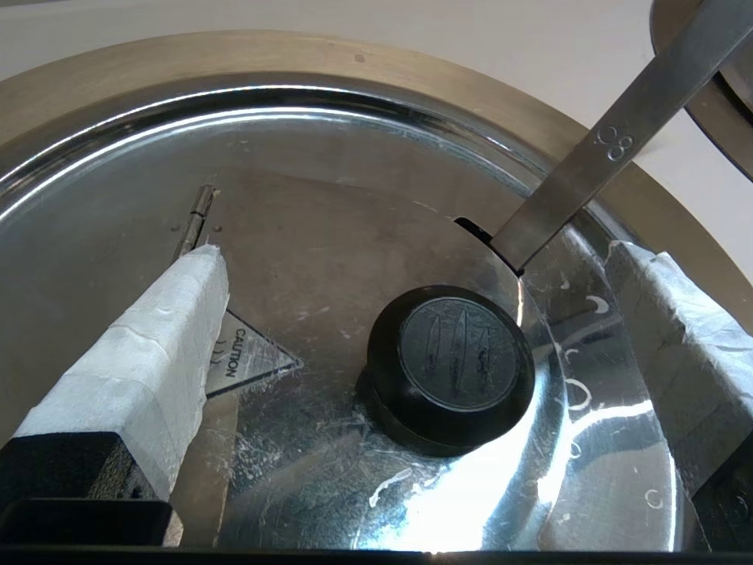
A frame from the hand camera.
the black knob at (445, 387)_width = 45 mm.
